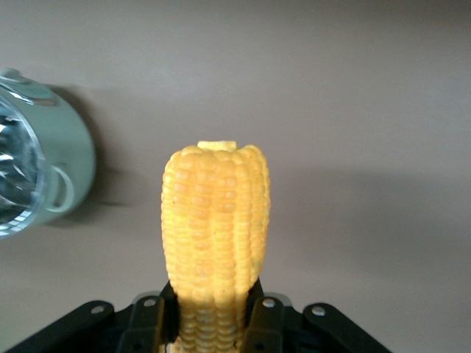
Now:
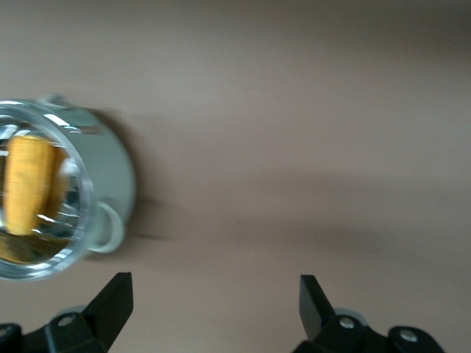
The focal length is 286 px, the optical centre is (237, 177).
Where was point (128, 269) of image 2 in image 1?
[91, 233]
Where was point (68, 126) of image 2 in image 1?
[20, 98]
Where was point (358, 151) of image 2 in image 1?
[296, 121]
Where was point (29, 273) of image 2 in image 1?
out of view
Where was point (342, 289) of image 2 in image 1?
[286, 251]
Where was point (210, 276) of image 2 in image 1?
hidden
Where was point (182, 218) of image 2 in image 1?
[138, 185]
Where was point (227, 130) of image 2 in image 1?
[175, 102]
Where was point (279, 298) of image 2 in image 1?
hidden
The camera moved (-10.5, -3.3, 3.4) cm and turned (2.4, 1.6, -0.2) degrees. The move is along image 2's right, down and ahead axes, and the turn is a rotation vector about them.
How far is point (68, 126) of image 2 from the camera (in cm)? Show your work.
In image 1: (20, 98)
Lens distortion: small
Without the rotation = (20, 98) rotated by (-2.4, -1.6, 0.2) degrees = (10, 108)
Shift in x = 10 - 68 = -58 px
Pixels from centre = 10 - 237 = -227 px
Depth = (focal length * move right - pixels from centre * move ahead) / shift = (286 * (-10.5) - (-227) * 3.4) / (-58) = (-3003 - (-771.8)) / (-58) = -2231.2 / (-58) = 38.5 cm
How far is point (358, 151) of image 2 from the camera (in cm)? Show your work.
In image 1: (296, 121)
Lens distortion: small
Without the rotation = (296, 121) rotated by (-2.4, -1.6, 0.2) degrees = (287, 134)
Shift in x = 287 - 358 = -71 px
Pixels from centre = 287 - 237 = 50 px
Depth = (focal length * move right - pixels from centre * move ahead) / shift = (286 * (-10.5) - 50 * 3.4) / (-71) = (-3003 - 170) / (-71) = -3173 / (-71) = 44.7 cm
